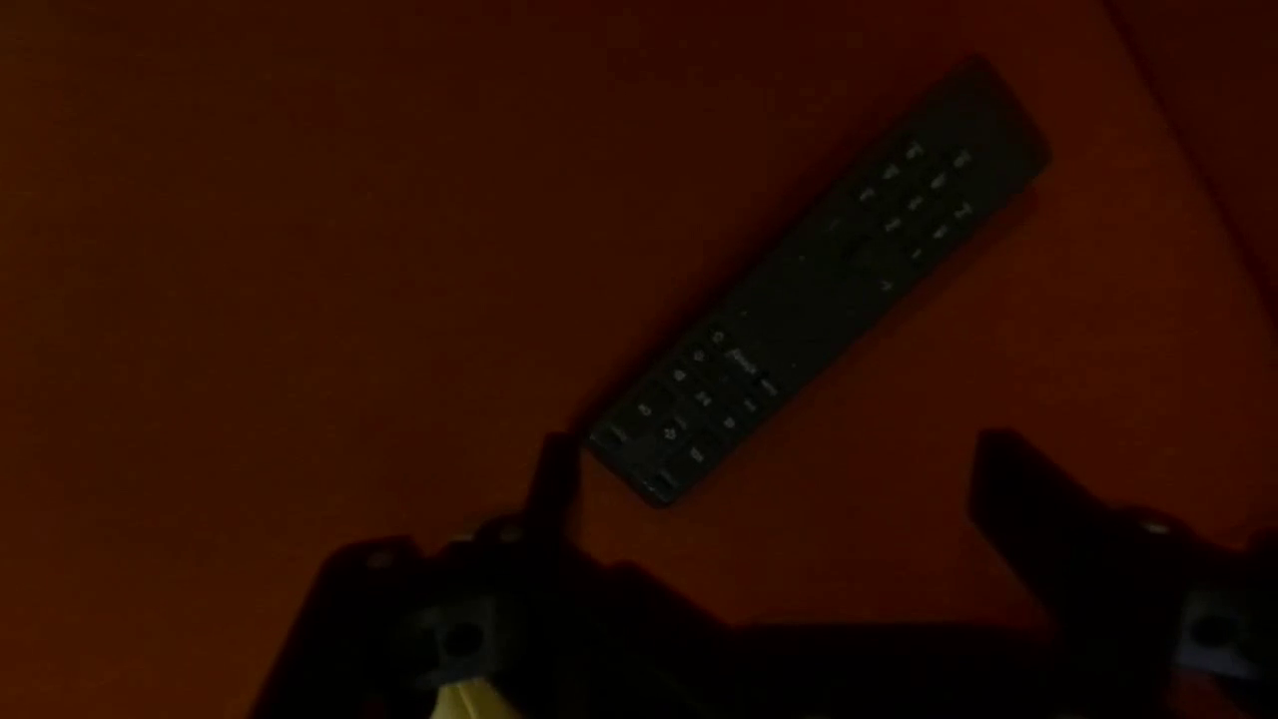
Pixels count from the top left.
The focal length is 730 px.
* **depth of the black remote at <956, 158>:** 243 millimeters
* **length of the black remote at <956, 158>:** 184 millimeters
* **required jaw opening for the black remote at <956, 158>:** 43 millimeters
